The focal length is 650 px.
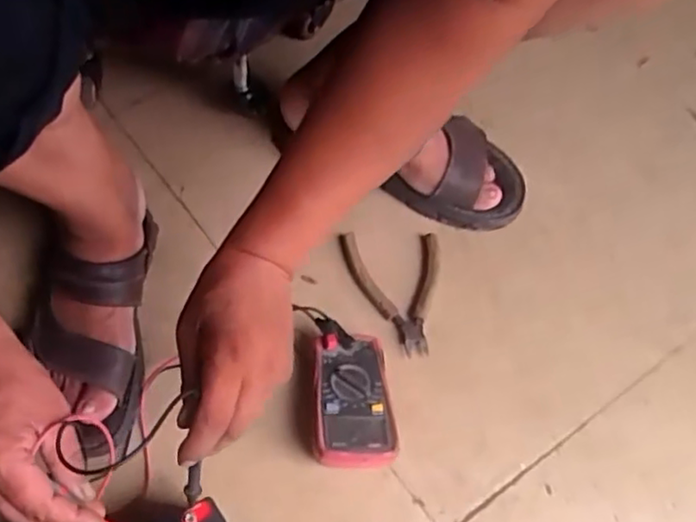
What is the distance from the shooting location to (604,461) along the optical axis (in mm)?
661

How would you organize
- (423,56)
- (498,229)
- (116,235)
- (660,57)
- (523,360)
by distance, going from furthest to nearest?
1. (660,57)
2. (498,229)
3. (523,360)
4. (116,235)
5. (423,56)

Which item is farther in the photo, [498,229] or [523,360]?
[498,229]

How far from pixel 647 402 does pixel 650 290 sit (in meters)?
0.127

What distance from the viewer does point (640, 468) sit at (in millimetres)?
662

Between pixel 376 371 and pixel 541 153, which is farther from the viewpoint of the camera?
pixel 541 153

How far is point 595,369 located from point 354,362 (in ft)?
0.847

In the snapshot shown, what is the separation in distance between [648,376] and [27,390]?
1.989 feet

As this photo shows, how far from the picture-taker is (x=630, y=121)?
35.38 inches

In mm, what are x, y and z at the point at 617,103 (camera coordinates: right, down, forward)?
(330, -190, 915)

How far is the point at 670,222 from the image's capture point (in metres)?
0.810

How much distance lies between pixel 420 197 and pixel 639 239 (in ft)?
0.813

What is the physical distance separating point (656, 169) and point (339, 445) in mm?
527

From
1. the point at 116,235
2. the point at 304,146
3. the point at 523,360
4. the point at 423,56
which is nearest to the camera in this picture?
the point at 423,56

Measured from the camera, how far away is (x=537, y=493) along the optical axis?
63.6 cm

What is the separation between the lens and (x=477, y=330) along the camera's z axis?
2.363 ft

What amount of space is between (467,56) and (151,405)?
41.0 centimetres

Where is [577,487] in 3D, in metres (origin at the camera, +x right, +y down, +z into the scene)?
(0.217, 0.221, 0.644)

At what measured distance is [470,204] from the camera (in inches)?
29.63

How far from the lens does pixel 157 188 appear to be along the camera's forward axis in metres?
0.738

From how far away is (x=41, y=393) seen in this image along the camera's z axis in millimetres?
400

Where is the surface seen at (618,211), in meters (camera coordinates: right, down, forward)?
(0.298, -0.050, 0.806)

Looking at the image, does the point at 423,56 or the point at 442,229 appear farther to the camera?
the point at 442,229
